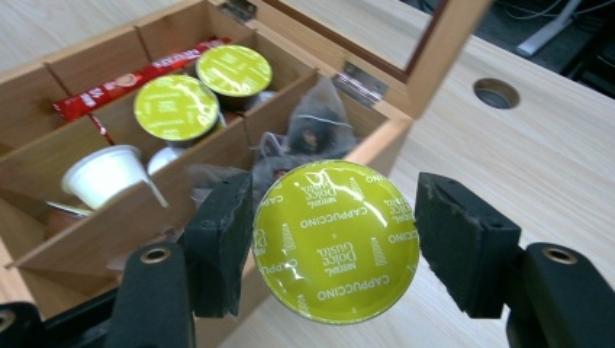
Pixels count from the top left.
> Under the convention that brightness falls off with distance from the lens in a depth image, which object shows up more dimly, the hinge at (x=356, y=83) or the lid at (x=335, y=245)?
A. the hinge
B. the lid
A
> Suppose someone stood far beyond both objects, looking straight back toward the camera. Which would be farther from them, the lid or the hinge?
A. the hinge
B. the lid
B
